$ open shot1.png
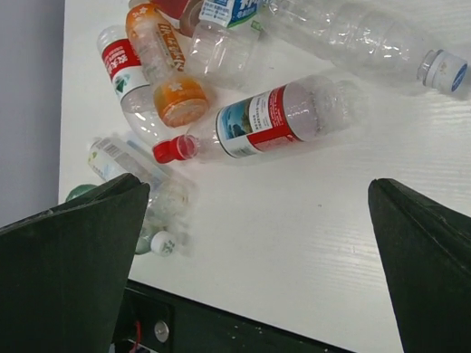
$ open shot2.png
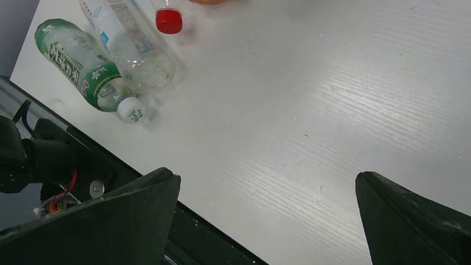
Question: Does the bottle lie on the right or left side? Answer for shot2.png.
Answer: left

